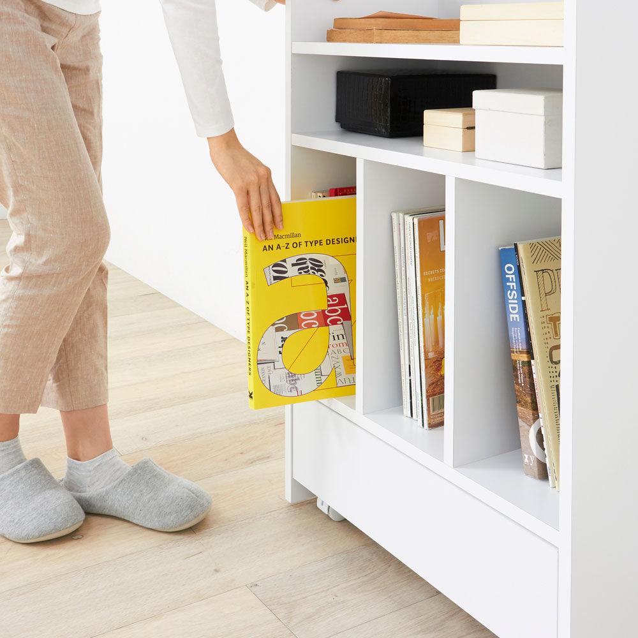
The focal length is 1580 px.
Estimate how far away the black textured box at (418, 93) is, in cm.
221.1
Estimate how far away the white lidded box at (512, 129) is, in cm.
192.9
